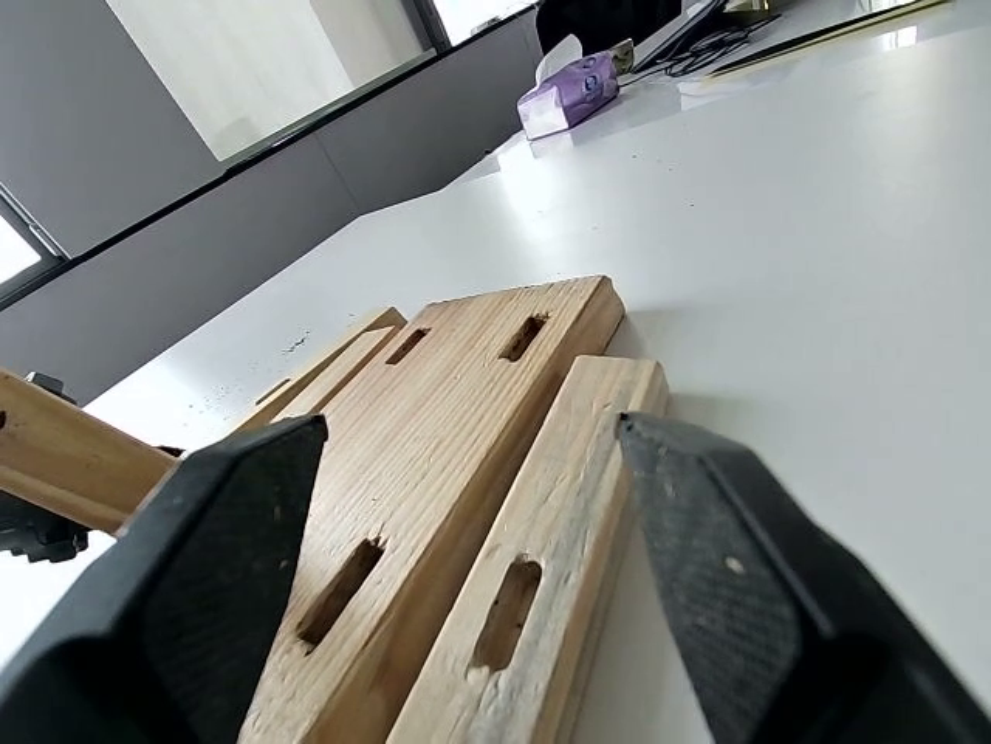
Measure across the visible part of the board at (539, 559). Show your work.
Actual size ≈ 3.7 cm
Endpoints: (489, 535), (607, 593)
Apparent size = √((607 - 489)² + (593 - 535)²) = 131 px
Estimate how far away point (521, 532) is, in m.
0.142
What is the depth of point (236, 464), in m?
0.074
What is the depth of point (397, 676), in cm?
13.5
